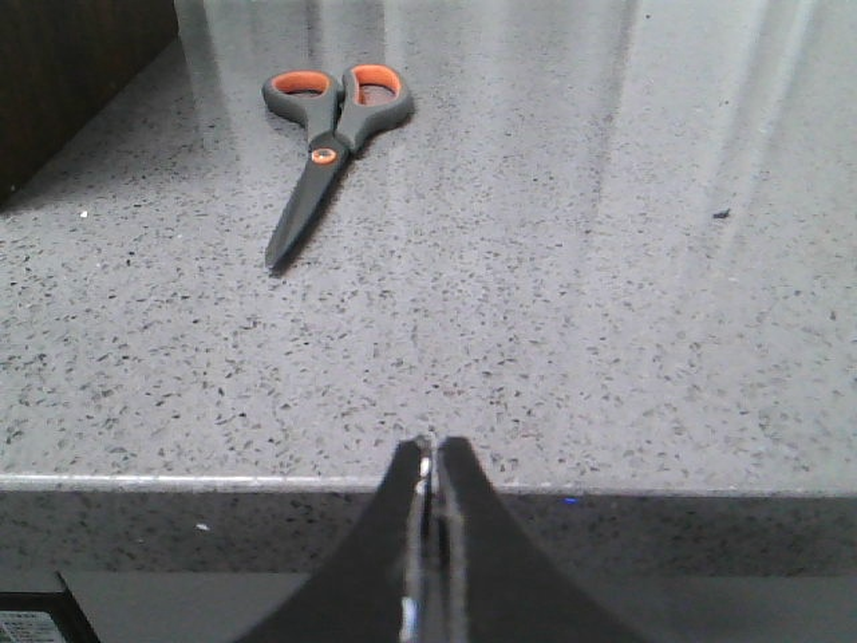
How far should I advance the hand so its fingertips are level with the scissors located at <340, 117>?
24.0 centimetres
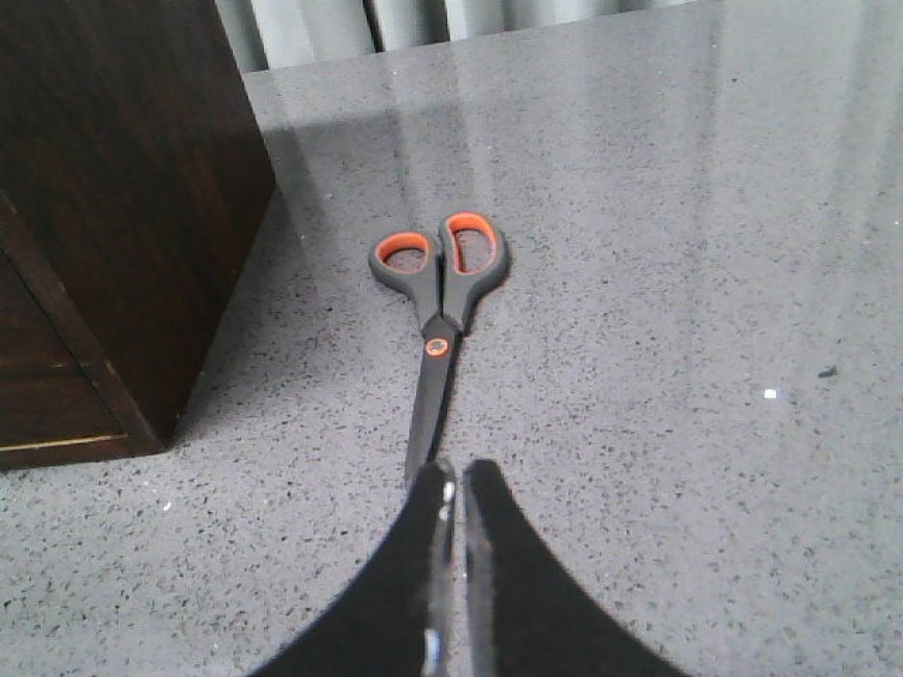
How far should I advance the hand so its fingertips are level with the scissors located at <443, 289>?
25.3 centimetres
